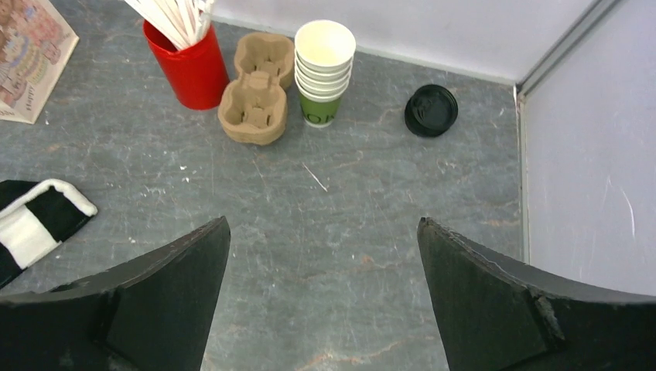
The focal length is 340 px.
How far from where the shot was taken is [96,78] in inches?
25.39

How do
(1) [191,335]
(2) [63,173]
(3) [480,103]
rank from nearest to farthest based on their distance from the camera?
(1) [191,335], (2) [63,173], (3) [480,103]

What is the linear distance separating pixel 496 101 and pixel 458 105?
8.6cm

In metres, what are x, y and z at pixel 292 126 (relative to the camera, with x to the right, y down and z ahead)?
(-0.065, -0.114, 0.632)

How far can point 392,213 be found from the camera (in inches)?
22.76

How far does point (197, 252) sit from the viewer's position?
0.112 meters

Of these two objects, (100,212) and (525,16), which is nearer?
(100,212)

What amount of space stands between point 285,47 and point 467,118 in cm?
38.3

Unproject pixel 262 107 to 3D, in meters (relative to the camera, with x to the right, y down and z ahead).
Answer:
(-0.114, -0.142, 0.599)

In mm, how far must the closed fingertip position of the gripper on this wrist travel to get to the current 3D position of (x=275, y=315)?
401

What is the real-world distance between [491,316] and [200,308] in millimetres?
91

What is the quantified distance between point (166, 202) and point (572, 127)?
2.285ft

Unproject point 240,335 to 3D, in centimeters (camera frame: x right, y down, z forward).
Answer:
(-12.5, 21.8, 48.8)

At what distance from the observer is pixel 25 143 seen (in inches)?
22.88

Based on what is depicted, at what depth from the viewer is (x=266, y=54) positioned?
631mm

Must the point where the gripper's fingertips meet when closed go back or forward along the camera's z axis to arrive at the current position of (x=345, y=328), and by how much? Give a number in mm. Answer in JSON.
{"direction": "forward", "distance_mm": 351}

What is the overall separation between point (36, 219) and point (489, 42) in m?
0.867

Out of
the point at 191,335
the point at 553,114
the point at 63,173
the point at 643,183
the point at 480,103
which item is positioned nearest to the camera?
the point at 191,335

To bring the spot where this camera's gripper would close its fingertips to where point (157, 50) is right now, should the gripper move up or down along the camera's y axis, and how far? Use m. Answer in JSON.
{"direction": "up", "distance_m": 0.223}

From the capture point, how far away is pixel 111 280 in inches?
3.13

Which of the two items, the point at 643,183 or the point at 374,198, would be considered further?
the point at 374,198

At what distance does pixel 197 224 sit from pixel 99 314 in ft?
1.680

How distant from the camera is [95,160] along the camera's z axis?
0.578 m

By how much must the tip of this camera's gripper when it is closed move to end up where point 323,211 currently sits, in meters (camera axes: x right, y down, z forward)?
(-0.003, 0.025, 0.422)

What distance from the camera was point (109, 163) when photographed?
1.895 ft

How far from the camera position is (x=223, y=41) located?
2.310ft

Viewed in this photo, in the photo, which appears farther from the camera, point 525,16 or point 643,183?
point 525,16
